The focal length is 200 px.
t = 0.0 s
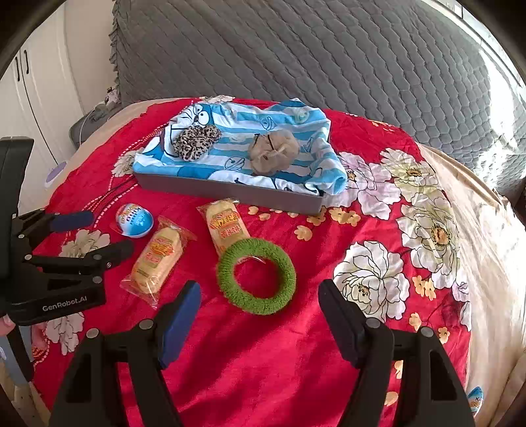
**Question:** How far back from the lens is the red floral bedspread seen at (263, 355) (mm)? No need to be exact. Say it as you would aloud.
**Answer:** One hundred sixty-two millimetres

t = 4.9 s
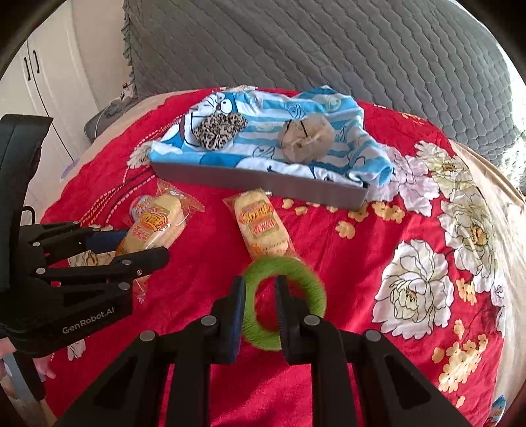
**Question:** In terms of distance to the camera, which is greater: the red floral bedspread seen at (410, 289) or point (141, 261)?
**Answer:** The red floral bedspread seen at (410, 289)

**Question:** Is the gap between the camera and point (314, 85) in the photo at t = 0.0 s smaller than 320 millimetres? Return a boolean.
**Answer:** False

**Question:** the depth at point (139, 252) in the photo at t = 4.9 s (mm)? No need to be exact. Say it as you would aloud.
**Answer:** One hundred twenty-seven millimetres

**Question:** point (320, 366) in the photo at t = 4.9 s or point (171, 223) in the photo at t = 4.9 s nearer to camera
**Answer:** Point (320, 366) in the photo at t = 4.9 s

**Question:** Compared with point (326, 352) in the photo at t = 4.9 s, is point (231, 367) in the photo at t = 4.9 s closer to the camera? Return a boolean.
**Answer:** False

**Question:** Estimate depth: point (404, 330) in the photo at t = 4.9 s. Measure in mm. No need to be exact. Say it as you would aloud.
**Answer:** One hundred thirty-three millimetres

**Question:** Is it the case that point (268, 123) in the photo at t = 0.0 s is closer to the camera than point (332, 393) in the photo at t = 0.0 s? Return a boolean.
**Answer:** False

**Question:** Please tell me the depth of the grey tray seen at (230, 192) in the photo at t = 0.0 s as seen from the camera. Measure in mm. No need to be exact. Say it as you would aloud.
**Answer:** Two hundred sixty-eight millimetres

